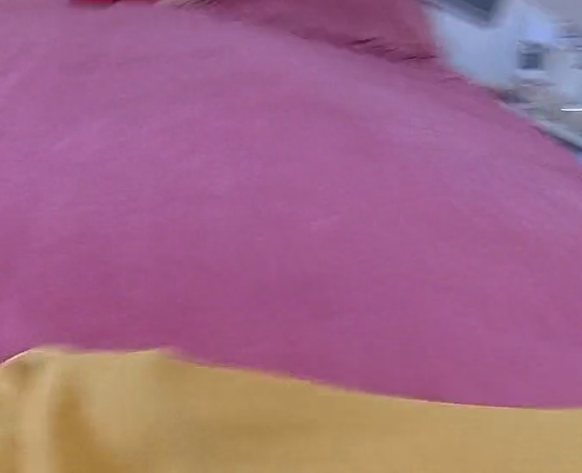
(1) The yellow garment at column 375, row 461 and the nightstand at column 571, row 126: which one is nearer to the camera?
Solution: the yellow garment
(2) Camera distance of point column 552, row 423 in metres? No need to be exact.
Solution: 0.21 m from the camera.
(3) Estimate how far from the lens point column 500, row 66 is. [metres] No need to be exact.
Solution: The camera is 1.95 m from point column 500, row 66.
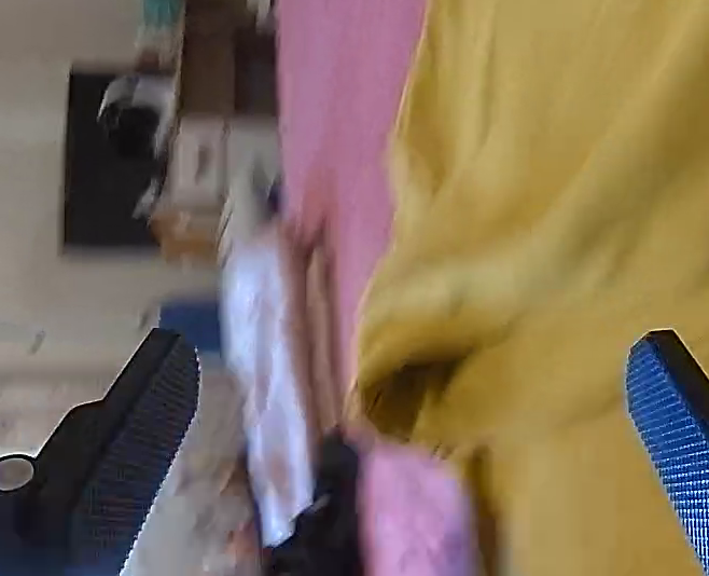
(4) Point column 200, row 121 and point column 103, row 557: which one is nearer to the camera?
Solution: point column 103, row 557
(5) Camera distance of point column 185, row 245 in metres? No need to be exact.
Solution: 2.09 m from the camera.
(6) Estimate how far from the lens point column 122, row 529 is. [metres] No need to be exact.
Solution: The camera is 0.08 m from point column 122, row 529.
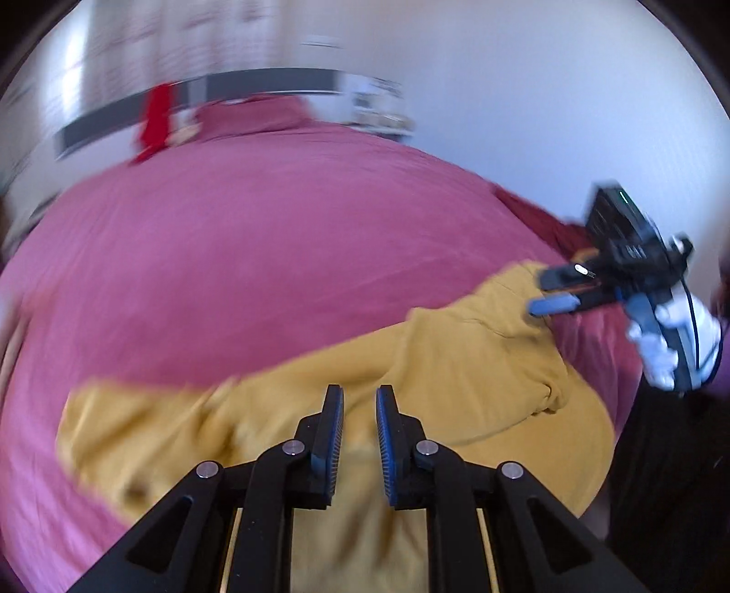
(7) The pink bedspread at column 274, row 228 and the dark headboard at column 274, row 85: which one is nearer to the camera?
Solution: the pink bedspread
(8) Camera distance of the pink pillow at column 256, row 114 in metres? No need to be exact.
Solution: 1.14 m from the camera.
(9) Estimate how far from the lens point column 488, row 109 is. [metres] No need to be exact.
Solution: The camera is 1.31 m from point column 488, row 109.
